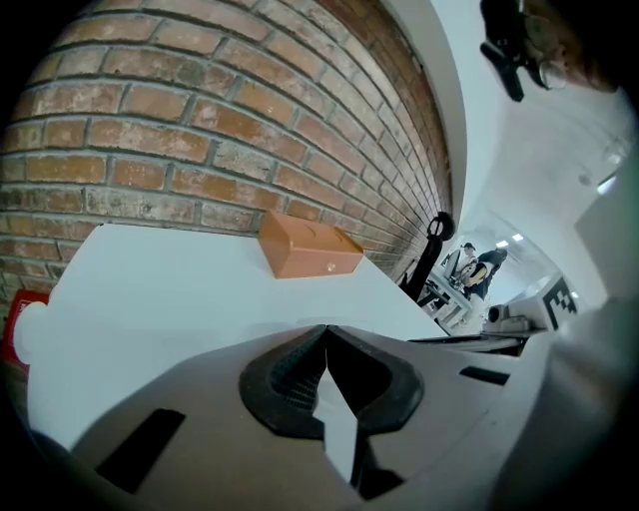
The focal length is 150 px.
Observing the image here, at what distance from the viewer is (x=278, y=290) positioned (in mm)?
250

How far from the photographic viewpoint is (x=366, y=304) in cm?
33.8

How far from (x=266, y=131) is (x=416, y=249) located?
1525 millimetres

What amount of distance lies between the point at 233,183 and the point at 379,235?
64.6cm

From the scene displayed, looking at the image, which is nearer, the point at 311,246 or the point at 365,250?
the point at 311,246

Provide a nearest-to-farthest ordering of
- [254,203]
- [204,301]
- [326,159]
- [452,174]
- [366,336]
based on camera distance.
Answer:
1. [366,336]
2. [204,301]
3. [254,203]
4. [326,159]
5. [452,174]

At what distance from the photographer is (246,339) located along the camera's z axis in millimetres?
156

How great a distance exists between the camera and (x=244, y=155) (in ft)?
0.753

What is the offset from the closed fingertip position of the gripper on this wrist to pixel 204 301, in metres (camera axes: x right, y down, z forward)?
(-0.163, 0.011, 0.054)

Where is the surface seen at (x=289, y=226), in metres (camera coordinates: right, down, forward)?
(-0.072, -0.060, 0.321)

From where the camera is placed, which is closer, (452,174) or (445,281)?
(452,174)

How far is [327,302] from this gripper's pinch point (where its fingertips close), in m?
0.180

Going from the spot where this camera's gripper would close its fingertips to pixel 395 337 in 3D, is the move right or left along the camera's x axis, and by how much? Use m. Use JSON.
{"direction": "right", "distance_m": 0.150}

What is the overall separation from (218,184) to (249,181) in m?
0.060

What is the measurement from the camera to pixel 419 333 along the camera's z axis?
32.9 cm

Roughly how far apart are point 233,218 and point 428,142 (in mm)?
788

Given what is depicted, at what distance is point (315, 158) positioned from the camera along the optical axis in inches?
12.17

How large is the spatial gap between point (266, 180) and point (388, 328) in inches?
16.24

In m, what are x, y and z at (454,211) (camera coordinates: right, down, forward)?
(1.410, -0.451, 1.269)

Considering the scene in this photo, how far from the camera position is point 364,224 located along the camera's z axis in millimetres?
578

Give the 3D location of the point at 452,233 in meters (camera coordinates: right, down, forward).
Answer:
(0.697, -0.109, 0.654)

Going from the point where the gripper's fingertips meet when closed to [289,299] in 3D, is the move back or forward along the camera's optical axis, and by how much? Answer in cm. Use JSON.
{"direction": "forward", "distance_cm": 13.6}

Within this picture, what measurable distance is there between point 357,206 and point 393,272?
41.71 inches

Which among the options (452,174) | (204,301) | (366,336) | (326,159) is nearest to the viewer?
(366,336)

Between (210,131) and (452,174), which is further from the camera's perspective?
(452,174)

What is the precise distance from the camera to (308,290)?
0.941ft

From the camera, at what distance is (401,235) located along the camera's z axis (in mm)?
881
